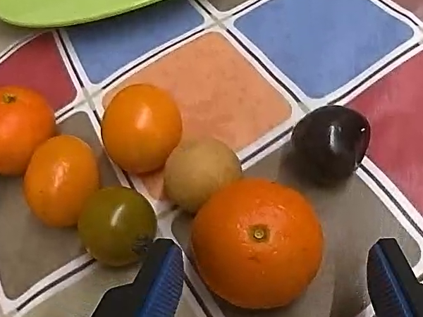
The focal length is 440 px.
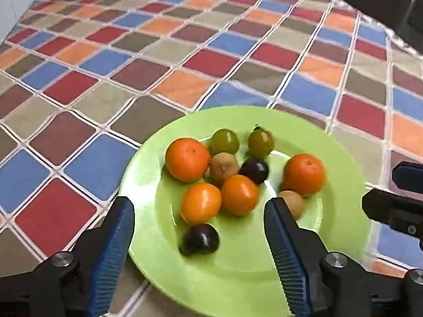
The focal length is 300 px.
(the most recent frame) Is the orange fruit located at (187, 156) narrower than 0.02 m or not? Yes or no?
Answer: No
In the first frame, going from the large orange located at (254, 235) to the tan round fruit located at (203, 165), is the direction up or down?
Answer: up
